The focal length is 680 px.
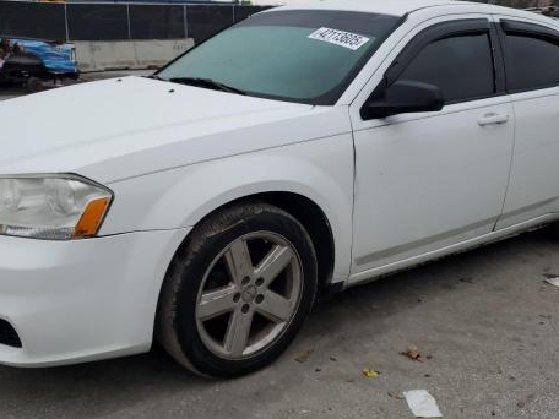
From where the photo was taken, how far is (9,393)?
286 cm

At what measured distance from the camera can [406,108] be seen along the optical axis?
3164 mm

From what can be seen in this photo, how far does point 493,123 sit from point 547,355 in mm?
1275

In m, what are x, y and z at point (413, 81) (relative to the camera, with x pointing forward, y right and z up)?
(3.35, 0.66, 0.63)

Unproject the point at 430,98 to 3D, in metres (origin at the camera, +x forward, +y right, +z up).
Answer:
(3.08, 0.69, 0.51)

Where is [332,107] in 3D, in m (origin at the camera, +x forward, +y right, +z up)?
(3.14, 0.25, 0.48)

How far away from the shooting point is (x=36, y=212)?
96.9 inches

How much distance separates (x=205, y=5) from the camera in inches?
996

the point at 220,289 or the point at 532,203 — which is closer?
the point at 220,289

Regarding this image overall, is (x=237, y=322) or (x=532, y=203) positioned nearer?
(x=237, y=322)

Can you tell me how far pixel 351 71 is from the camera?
3.30 m

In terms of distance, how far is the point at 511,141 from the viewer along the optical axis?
3.88 m

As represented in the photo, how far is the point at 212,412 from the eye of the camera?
2769mm

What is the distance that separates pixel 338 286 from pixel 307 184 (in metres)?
0.63

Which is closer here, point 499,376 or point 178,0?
point 499,376

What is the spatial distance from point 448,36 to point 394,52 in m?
0.49

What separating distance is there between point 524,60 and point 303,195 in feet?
6.48

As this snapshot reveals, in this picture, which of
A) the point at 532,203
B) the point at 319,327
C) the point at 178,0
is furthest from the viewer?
the point at 178,0

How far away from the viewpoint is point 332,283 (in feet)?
10.8

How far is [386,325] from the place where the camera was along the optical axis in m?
3.59

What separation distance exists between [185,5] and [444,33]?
73.1 feet

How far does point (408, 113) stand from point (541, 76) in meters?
1.38

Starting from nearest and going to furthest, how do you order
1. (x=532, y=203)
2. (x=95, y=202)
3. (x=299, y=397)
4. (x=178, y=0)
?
(x=95, y=202) → (x=299, y=397) → (x=532, y=203) → (x=178, y=0)
